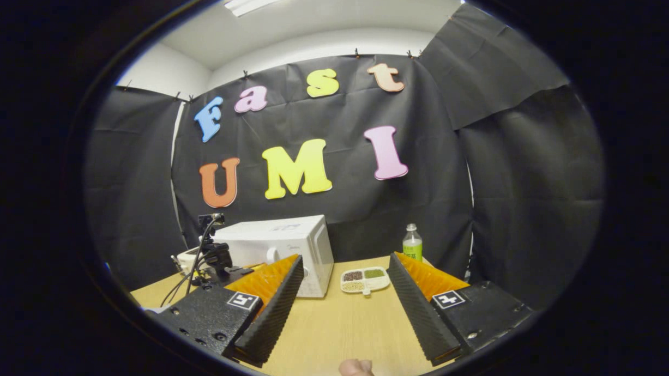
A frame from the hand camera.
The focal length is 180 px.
distance the surface at column 361, row 252 and the surface at column 286, row 238
A: 1484 mm
B: 245 mm
C: 814 mm
D: 447 mm
Answer: D
what depth is the green drink bottle at column 411, row 243 at
A: 294 mm
B: 439 mm
C: 197 mm
Answer: B
Can you tell me which is farther away, the surface at column 361, row 252 or the microwave at column 283, row 245?
A: the microwave at column 283, row 245
B: the surface at column 361, row 252
Answer: B
Order the surface at column 427, row 71 and the surface at column 293, row 68 by distance to the camera: which is closest?
A: the surface at column 427, row 71
B: the surface at column 293, row 68
Answer: A
Could you estimate how far the surface at column 339, row 299 is from the camera?
A: 258 mm
B: 416 mm
Answer: B
how far away is the surface at column 286, row 238 from the camera in this shot
A: 418 mm
B: 910 mm
Answer: A
